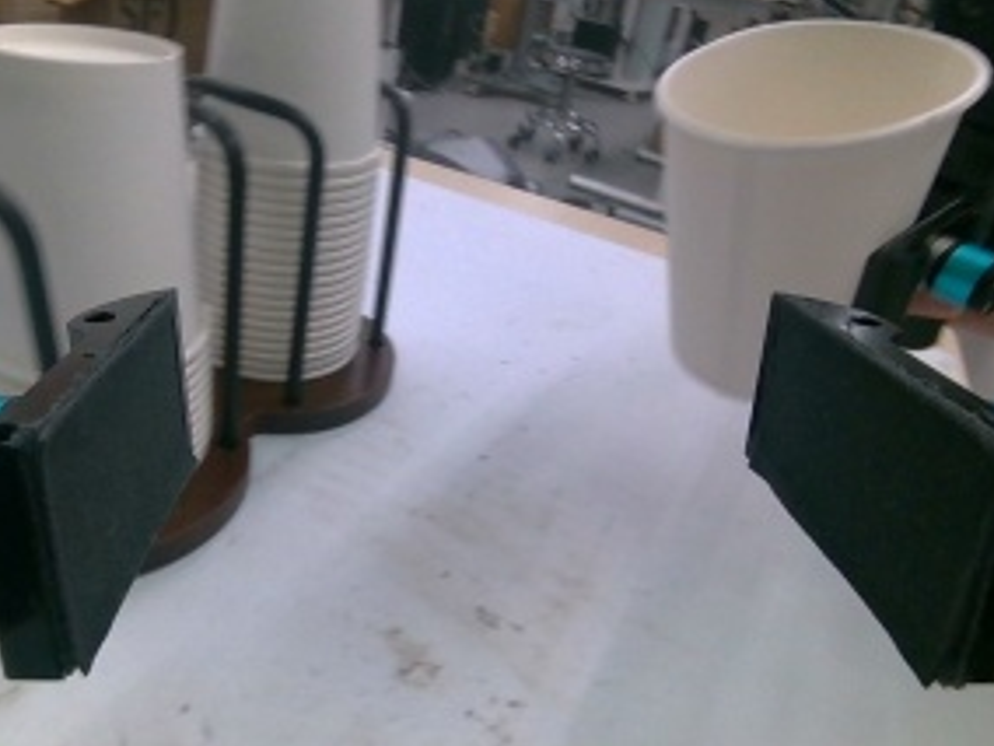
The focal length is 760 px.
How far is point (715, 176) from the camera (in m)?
0.192
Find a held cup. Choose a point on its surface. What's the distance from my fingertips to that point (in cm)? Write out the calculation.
Where the fingertips would meet: at (467, 379), depth ≈ 11.4 cm
Held cup: at (810, 187), depth ≈ 18.1 cm
Forward = object depth - fingertip depth = 18.1 - 11.4 = 6.7 cm
Right of the fingertips ≈ 8.8 cm
Down from the fingertips ≈ -4.1 cm
Total distance = √(forward² + right² + down²) = √(6.7² + 8.8² + (-4.1)²) = 11.8 cm
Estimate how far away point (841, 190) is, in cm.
18.0
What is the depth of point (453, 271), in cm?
47.9
